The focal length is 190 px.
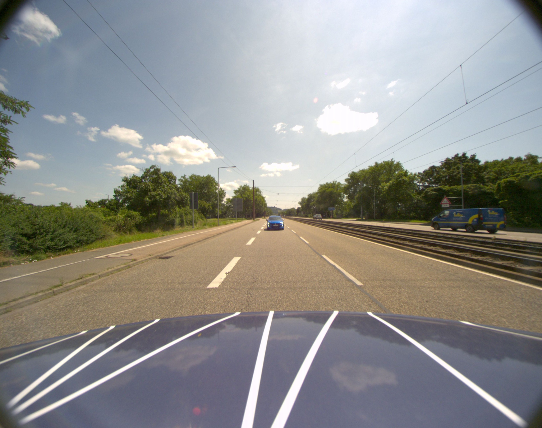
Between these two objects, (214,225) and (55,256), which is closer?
(55,256)

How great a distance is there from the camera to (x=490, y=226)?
1363 centimetres

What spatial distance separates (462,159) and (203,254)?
4760cm

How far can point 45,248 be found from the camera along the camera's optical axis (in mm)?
6618

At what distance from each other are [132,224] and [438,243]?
1800cm

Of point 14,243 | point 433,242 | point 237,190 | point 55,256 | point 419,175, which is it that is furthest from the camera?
point 237,190

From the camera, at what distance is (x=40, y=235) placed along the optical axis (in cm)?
665

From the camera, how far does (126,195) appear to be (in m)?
14.2

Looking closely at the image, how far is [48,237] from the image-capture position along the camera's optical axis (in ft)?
22.4

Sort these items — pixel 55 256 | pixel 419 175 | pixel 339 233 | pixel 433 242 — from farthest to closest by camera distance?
pixel 419 175 → pixel 339 233 → pixel 433 242 → pixel 55 256

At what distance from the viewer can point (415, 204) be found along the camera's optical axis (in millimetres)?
39199

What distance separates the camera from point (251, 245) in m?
10.4

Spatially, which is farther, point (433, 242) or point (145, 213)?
point (145, 213)

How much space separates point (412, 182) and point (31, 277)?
5057 cm

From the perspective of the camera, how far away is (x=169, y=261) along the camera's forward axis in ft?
24.7

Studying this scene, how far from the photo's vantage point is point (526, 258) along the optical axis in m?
6.96

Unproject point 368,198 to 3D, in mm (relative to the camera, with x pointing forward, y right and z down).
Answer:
(55279, 28130, -5124)

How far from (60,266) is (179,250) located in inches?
157

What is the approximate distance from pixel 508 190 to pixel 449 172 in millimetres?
19509

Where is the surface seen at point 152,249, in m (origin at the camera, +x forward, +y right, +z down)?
(9.21, -5.80, 1.60)

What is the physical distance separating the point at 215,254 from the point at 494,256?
10.9 metres

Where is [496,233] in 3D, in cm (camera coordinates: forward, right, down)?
(1343, 1581, 123)

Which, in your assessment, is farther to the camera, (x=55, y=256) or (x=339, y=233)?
(x=339, y=233)
